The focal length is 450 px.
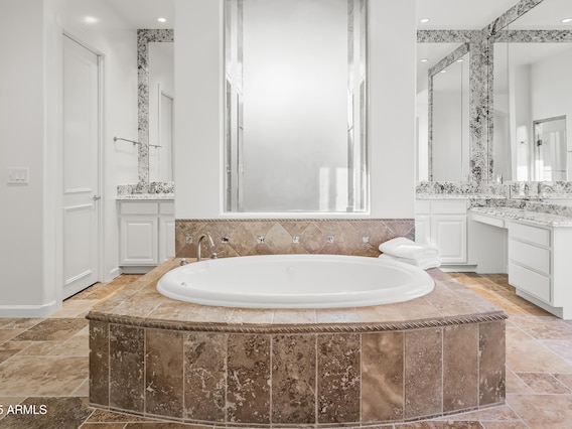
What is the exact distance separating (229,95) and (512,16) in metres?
3.17

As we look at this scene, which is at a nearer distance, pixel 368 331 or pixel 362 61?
pixel 368 331

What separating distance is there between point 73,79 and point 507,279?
440 cm

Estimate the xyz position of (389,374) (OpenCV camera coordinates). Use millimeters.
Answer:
(400, 618, 1722)

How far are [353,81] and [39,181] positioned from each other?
7.57 ft

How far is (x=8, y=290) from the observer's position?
3223 millimetres

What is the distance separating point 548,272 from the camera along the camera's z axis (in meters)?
3.08

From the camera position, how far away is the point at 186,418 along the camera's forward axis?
1.75 metres

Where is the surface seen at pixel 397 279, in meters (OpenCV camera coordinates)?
(0.61, 0.36, 2.45)

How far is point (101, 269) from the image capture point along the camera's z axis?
4319 millimetres

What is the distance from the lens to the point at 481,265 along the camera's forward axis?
4660 millimetres

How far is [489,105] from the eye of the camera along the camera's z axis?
4835 millimetres

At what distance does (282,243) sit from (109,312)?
1307 millimetres

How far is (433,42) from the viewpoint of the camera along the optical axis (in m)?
5.06

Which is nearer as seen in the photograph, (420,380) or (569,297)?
(420,380)

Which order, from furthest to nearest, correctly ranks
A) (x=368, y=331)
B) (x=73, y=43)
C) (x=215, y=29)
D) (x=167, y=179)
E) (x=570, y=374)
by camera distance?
(x=167, y=179), (x=73, y=43), (x=215, y=29), (x=570, y=374), (x=368, y=331)

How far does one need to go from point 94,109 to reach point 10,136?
110 cm

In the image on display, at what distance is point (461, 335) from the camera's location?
179 centimetres

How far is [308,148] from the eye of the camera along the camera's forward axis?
3073 mm

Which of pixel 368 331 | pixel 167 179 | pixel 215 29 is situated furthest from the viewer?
pixel 167 179

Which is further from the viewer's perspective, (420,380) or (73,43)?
(73,43)

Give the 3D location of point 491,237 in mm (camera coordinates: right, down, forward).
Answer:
(2153, 237, 4619)

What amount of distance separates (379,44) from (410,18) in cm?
26
